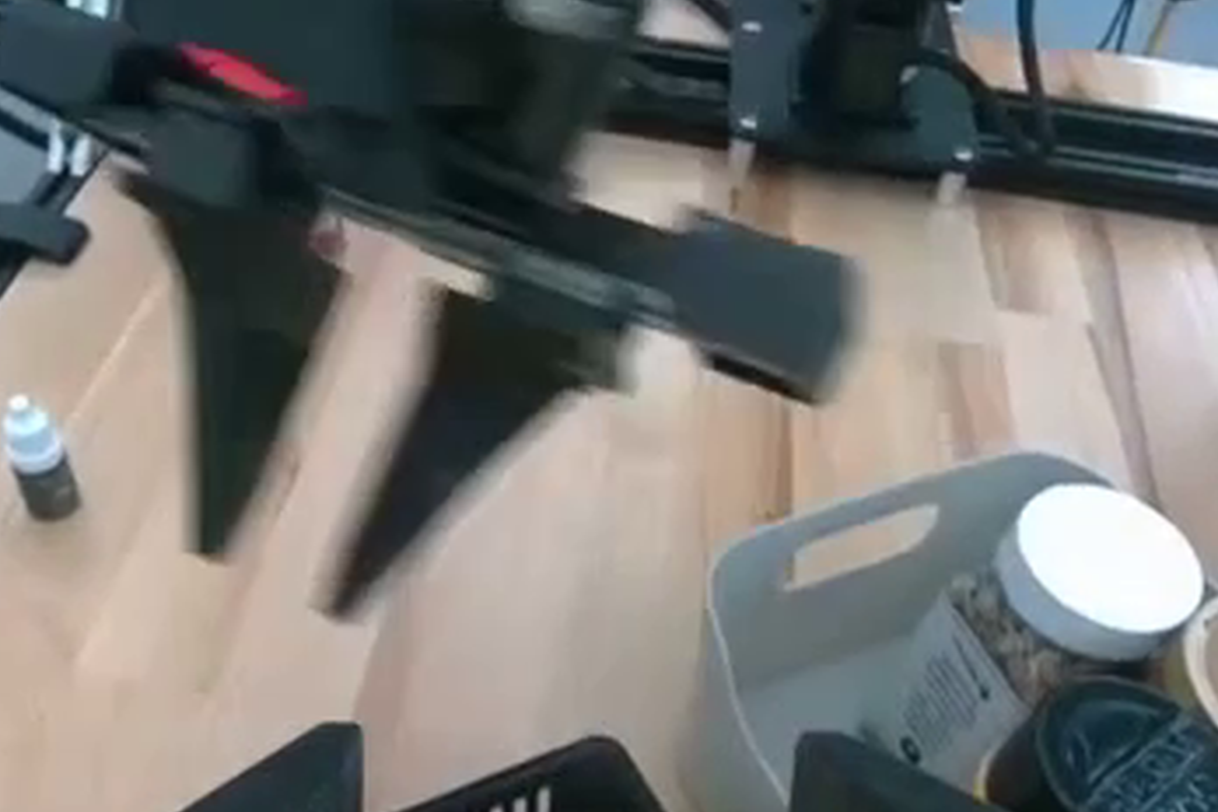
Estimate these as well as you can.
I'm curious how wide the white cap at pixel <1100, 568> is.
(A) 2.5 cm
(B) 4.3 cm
(B) 4.3 cm
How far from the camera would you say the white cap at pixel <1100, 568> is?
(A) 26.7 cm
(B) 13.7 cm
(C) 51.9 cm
(A) 26.7 cm
